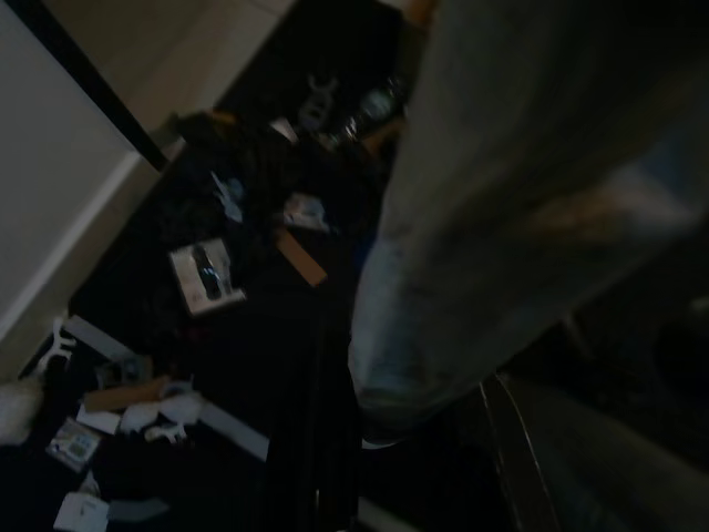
larger camera distance point (x=493, y=221) or the package located at (x=205, y=278): the package located at (x=205, y=278)
farther from camera (point (x=380, y=382) vs point (x=82, y=61)): point (x=82, y=61)
point (x=76, y=237) distance from viewpoint: 63 cm
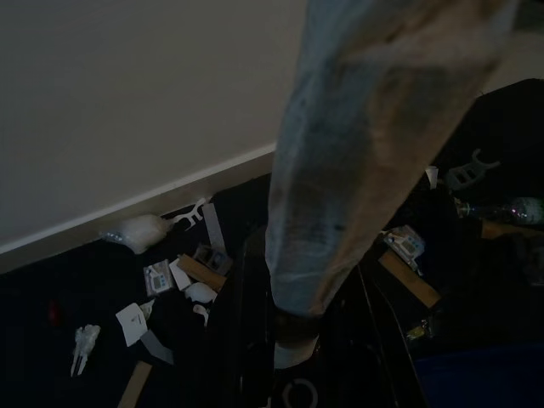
larger camera distance the pale broom handle located at (x=357, y=144) or point (x=238, y=56): point (x=238, y=56)
farther from camera (point (x=171, y=93) vs point (x=82, y=233)): point (x=82, y=233)
point (x=467, y=203) distance from viewpoint: 59 cm
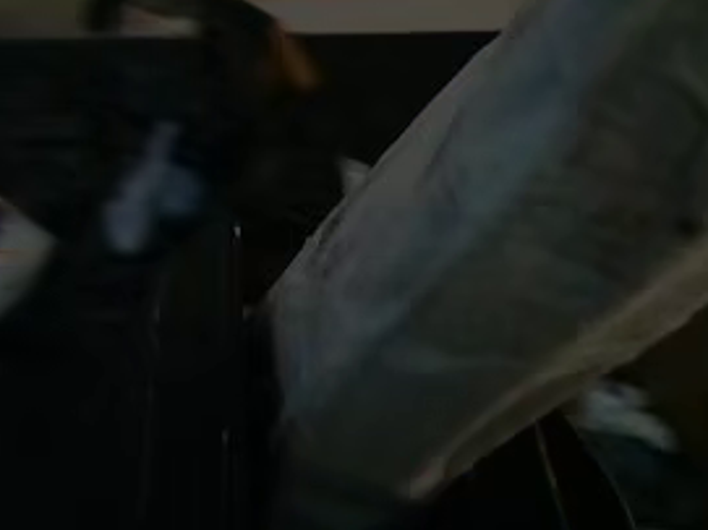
larger camera distance the pale wrapped pole located at (x=662, y=84) or point (x=139, y=249): point (x=139, y=249)
farther from camera (point (x=343, y=481) vs point (x=252, y=184)): point (x=252, y=184)
point (x=377, y=416) distance from viewpoint: 7 cm
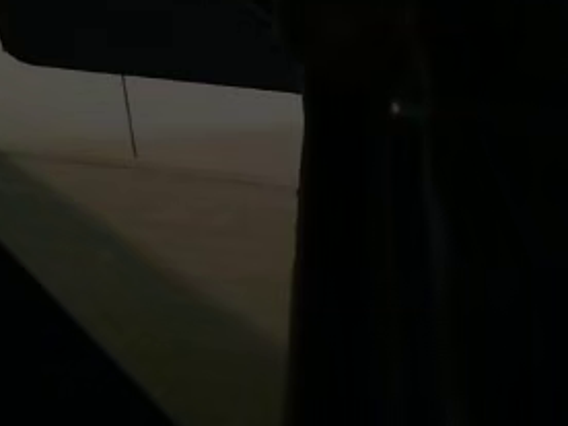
point (x=165, y=173) distance from viewpoint: 83 cm
